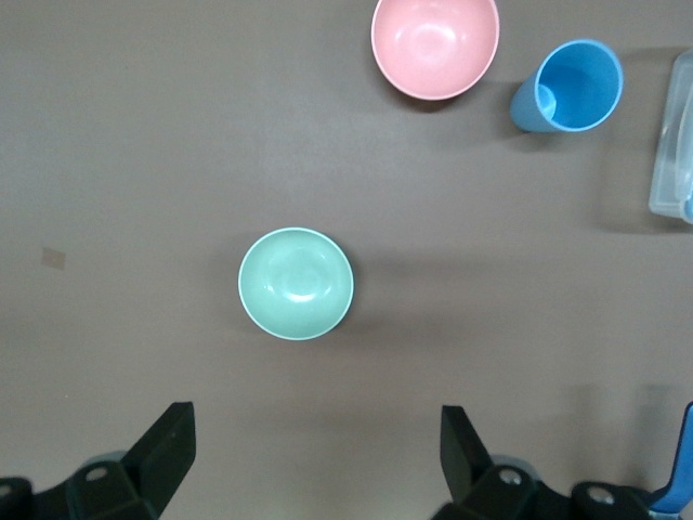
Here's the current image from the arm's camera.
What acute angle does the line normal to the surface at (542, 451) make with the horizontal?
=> approx. 90 deg
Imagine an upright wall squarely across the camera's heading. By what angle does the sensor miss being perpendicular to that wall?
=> approx. 9 deg
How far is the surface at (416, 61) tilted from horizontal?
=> approx. 5 deg
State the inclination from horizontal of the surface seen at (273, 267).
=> approx. 27 deg
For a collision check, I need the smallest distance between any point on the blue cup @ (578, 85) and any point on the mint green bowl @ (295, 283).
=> approx. 9.9 inches
